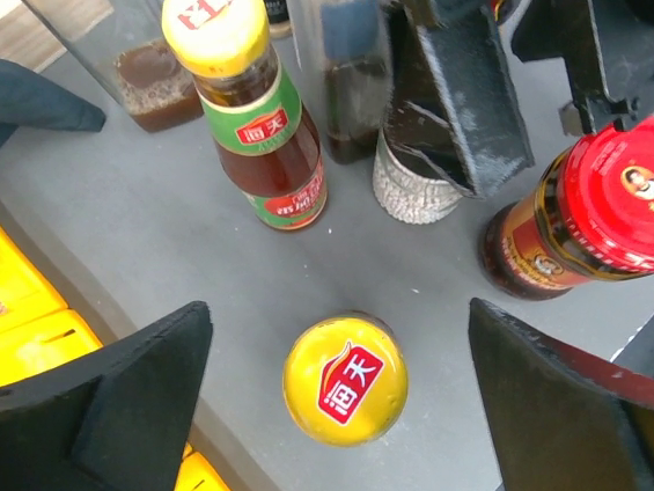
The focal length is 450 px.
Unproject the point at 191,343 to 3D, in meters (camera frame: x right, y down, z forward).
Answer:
(-0.039, 0.028, 0.132)

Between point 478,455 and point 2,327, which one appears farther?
point 478,455

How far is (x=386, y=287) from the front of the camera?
1.012 ft

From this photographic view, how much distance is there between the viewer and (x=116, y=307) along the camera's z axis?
1.035 ft

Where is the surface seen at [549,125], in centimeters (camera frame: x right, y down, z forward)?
(16.3, -8.8, 32.8)

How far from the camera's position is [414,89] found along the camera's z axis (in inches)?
6.36

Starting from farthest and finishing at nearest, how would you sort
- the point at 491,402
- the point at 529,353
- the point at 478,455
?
the point at 478,455 > the point at 491,402 > the point at 529,353

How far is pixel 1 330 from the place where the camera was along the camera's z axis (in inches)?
10.04

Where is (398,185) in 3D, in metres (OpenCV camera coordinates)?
(0.042, -0.035, 0.263)

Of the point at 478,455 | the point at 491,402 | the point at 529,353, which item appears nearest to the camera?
the point at 529,353

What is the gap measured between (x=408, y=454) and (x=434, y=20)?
0.849ft

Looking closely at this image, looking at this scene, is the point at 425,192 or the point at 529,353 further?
the point at 425,192

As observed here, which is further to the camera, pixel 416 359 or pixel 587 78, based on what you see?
pixel 416 359

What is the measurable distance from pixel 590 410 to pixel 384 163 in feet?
0.655

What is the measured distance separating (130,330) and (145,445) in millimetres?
231

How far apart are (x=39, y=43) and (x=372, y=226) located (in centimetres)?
28.6

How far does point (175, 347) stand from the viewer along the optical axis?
0.119 metres

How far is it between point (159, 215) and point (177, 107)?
7.8cm

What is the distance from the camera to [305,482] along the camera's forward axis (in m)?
0.284

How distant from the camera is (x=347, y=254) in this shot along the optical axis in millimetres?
315

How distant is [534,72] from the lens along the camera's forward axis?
33.8 cm

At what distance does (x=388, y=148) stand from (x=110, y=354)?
17.7 cm

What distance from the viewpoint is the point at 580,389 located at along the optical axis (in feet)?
0.257
